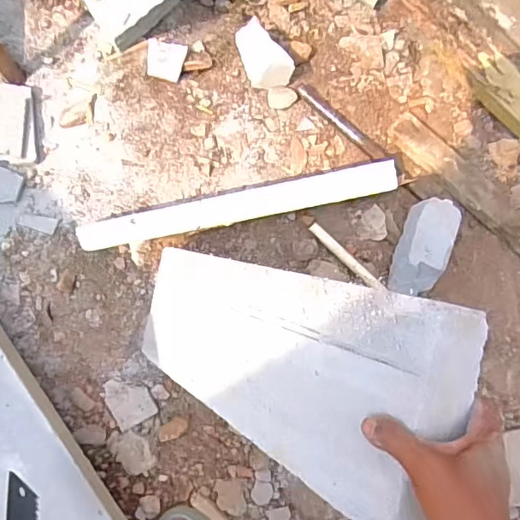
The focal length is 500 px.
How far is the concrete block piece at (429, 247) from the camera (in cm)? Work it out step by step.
Edge pixels: (441, 198), (408, 295)
Actual span: about 19.7 cm
Span in pixels = sqrt((441 - 408)^2 + (295 - 198)^2) = 102 px
Distance from the camera = focal length * actual span / span in pixels = 500 * 19.7 / 102 = 96.6 cm
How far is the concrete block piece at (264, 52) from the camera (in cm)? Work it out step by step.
Edge pixels: (238, 29), (287, 85)
Actual span: about 15.1 cm
Span in pixels = sqrt((287 - 238)^2 + (85 - 29)^2) = 74 px
Distance from the camera = focal length * actual span / span in pixels = 500 * 15.1 / 74 = 102.0 cm
